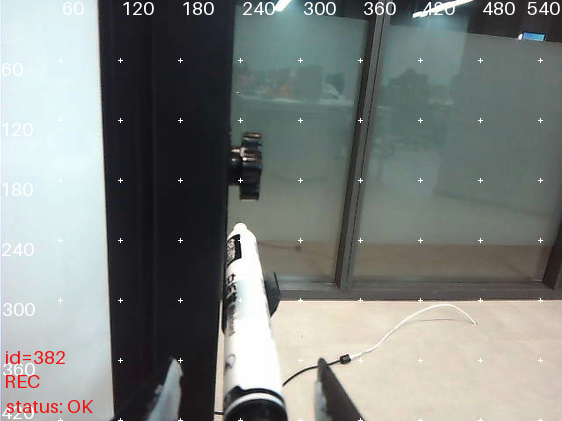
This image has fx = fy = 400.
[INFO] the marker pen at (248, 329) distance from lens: 11.7 centimetres
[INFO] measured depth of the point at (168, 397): 8.6 centimetres
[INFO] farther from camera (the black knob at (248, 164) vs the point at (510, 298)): the point at (510, 298)
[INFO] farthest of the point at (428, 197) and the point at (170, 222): the point at (428, 197)
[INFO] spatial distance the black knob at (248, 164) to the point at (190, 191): 2.0 centimetres
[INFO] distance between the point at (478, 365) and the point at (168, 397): 166.5 centimetres
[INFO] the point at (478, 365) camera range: 148.2 centimetres
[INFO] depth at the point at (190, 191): 11.5 centimetres
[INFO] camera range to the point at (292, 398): 124.7 centimetres
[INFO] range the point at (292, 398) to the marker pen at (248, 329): 126.0 centimetres
